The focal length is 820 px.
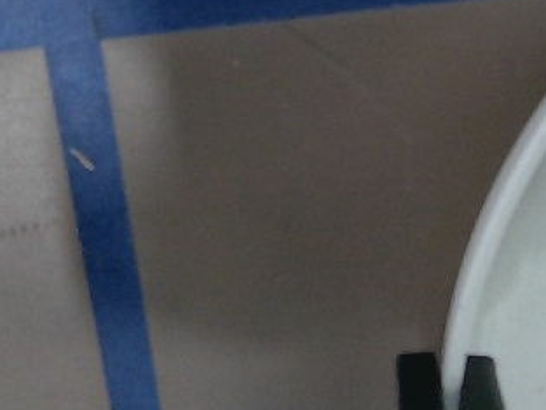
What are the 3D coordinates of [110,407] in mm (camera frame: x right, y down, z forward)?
(-36, 46, 195)

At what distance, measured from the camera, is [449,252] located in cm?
18.9

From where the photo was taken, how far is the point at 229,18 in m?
0.16

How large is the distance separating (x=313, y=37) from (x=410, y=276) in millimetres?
61

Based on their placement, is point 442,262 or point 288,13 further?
point 442,262

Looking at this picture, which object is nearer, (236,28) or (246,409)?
(236,28)

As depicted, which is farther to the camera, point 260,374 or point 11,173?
point 260,374

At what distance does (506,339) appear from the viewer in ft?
0.56

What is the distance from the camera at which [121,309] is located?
0.610 feet

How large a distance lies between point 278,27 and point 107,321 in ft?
0.24

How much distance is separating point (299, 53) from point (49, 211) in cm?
6.1

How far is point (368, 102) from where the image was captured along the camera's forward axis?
173 mm

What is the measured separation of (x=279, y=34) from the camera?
16.6 cm

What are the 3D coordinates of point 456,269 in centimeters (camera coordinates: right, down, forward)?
(4.3, 1.5, 19.1)

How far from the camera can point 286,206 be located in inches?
7.10

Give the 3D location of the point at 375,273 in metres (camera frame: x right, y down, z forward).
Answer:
(0.024, 0.016, 0.189)

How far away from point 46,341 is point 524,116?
0.12m

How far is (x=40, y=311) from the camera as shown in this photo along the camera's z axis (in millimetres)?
184

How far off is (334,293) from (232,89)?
5.3 cm

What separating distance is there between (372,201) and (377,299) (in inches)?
0.98

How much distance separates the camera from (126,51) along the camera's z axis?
16.5 cm
